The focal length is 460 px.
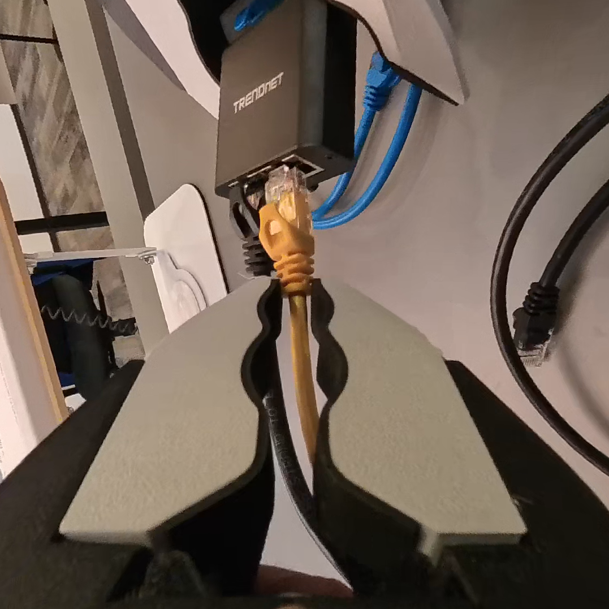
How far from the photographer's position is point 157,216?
49.5 cm

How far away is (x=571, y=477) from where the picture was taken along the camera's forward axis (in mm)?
70

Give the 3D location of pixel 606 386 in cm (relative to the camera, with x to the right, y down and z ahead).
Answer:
(12.0, 3.3, 18.4)

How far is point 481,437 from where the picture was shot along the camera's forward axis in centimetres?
7.6

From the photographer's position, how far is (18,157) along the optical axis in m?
4.25

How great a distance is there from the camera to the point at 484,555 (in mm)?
60

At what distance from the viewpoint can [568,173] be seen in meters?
0.18

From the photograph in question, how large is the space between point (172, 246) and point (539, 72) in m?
0.38

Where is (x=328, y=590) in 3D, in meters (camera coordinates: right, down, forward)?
(0.006, 0.072, 0.112)

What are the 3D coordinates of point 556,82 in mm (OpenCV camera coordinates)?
(94, -83, 176)

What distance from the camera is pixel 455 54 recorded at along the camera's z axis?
0.14 m

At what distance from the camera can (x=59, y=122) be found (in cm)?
335.9

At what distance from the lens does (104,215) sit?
201.3 centimetres
